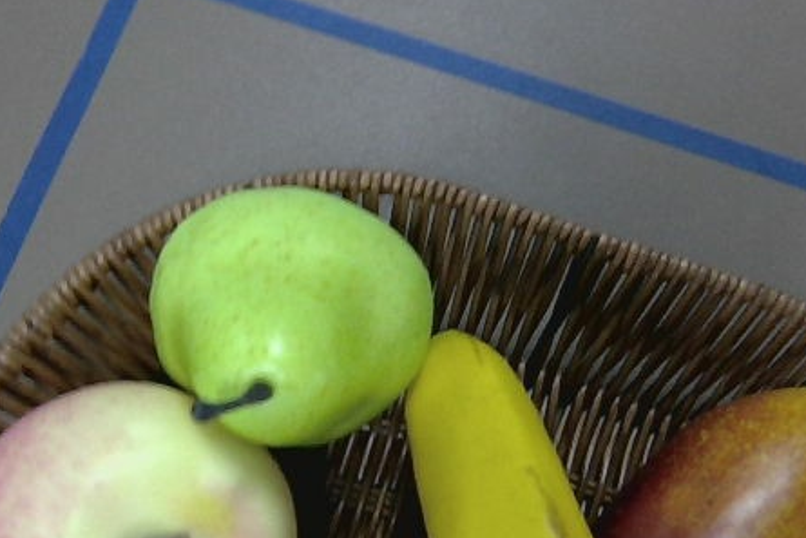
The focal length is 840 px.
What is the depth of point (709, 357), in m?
0.261
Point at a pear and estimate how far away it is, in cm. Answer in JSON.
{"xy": [288, 307], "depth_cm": 19.6}
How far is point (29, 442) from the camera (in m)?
0.197
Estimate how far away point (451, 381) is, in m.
0.228
